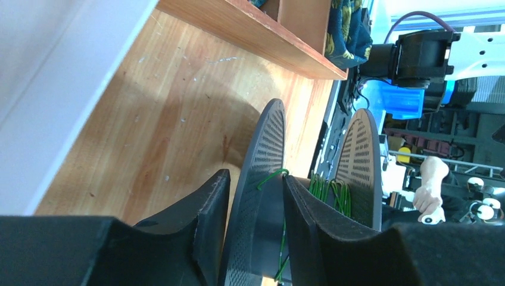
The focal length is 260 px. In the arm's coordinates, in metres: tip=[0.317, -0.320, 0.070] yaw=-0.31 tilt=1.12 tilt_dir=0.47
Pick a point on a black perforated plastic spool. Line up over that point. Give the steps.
Black perforated plastic spool: at (358, 171)
Spot straight below the gripper: (255, 177)
Gap right in the image ≈ 0.064 m
Gap up in the image ≈ -0.004 m
Image right, in the arm's axes = (cos(yaw), sin(yaw)) = (cos(-0.31), sin(-0.31)) = (0.952, -0.305)
Image up, in the arm's axes = (-sin(yaw), cos(yaw)) = (0.305, 0.952)
Move = gap right × image right + gap up × image up = 0.064 × (0.952, -0.305) + (-0.004) × (0.305, 0.952) = (0.060, -0.023) m
New position = tip + move = (0.317, -0.320) + (0.060, -0.023) = (0.377, -0.343) m
Distance to move = √(0.060² + (-0.023)²) = 0.064 m
Lined up already (within 0.02 m)? 0.064 ≥ 0.02, so no
